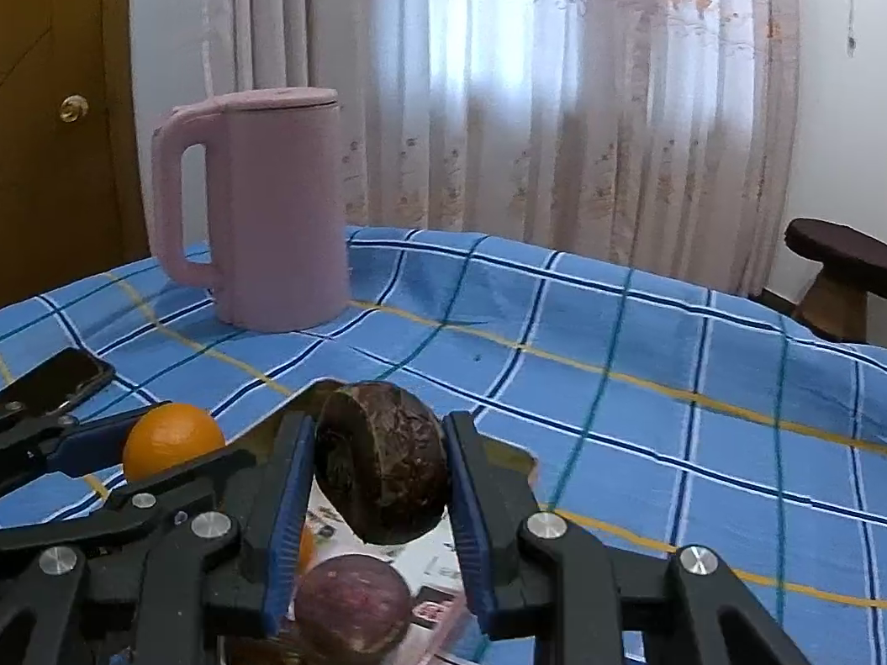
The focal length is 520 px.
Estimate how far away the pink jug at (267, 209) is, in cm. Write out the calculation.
Actual span ≈ 16.8 cm
Endpoints: (156, 216), (342, 206)
Span in pixels = √((342 − 156)² + (216 − 206)²) = 186 px
Distance from the camera = focal length × actual span ÷ span in pixels = 520 × 16.8 ÷ 186 = 47.0 cm
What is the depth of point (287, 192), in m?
0.438
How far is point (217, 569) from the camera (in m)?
0.072
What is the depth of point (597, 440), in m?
0.324
